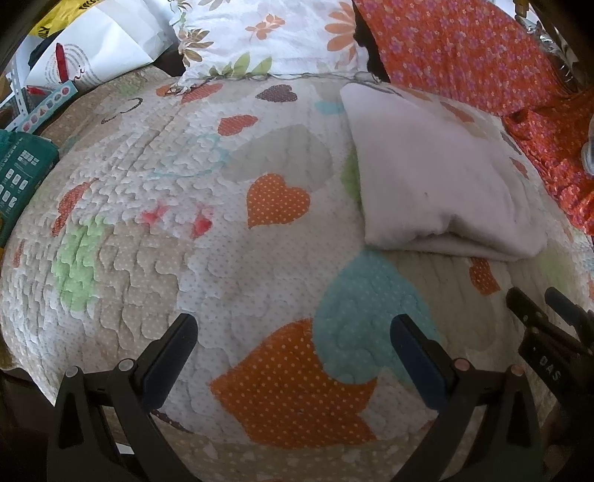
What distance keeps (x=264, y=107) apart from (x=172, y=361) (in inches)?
13.93

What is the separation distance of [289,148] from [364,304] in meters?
0.186

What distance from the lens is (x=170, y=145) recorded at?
0.832ft

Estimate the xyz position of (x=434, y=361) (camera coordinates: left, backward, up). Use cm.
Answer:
(-5.3, -6.7, -4.2)

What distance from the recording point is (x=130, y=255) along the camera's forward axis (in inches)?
6.11

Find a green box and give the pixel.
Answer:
[19, 174]

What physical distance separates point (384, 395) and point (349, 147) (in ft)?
0.795

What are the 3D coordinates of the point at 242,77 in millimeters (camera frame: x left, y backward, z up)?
(111, -377, 363)

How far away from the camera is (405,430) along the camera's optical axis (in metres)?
0.097

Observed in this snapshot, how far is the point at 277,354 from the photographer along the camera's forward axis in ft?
0.414

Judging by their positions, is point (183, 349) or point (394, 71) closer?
point (183, 349)

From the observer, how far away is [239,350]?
12.7 centimetres

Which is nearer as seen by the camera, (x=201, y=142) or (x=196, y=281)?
(x=196, y=281)

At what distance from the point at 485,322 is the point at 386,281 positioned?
0.096m

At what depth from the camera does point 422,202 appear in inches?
5.28

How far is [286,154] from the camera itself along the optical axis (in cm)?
23.2

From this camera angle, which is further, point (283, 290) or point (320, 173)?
point (320, 173)

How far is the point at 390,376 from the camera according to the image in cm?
11.6
